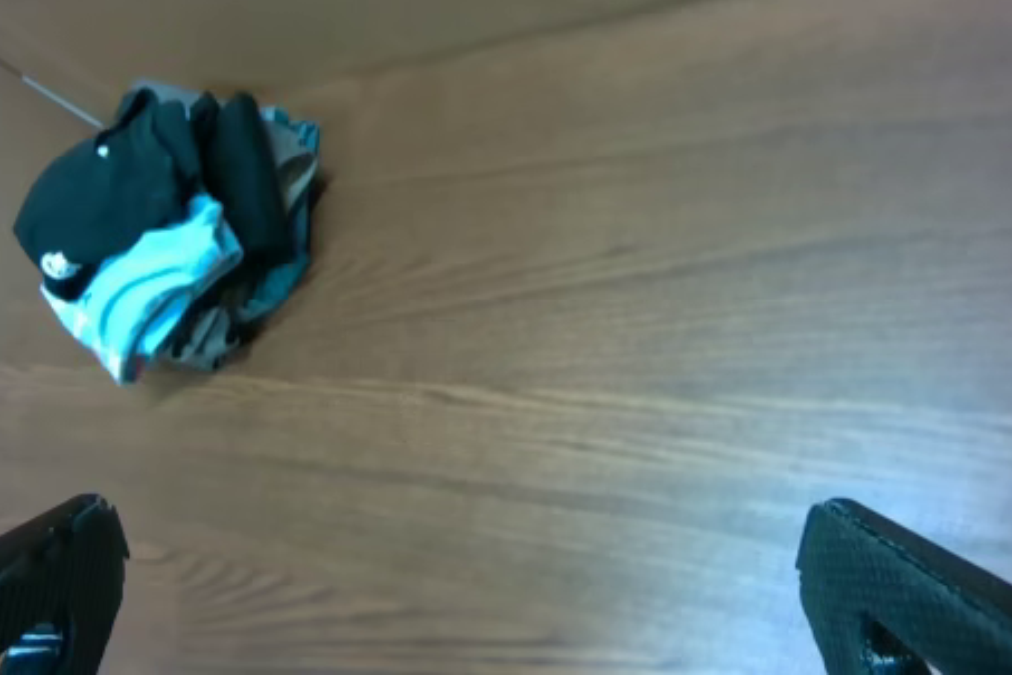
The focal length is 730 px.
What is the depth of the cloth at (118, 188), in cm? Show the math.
Actual span ~ 18.1 cm
Opposite edges: (35, 262), (189, 126)
Span in the image = sqrt((189 - 35)**2 + (262 - 126)**2) = 205 px
Depth = focal length * actual span / span in the image = 730 * 18.1 / 205 = 64.5 cm
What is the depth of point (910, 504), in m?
0.41
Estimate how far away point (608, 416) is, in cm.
51.2
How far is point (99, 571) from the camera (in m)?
0.09
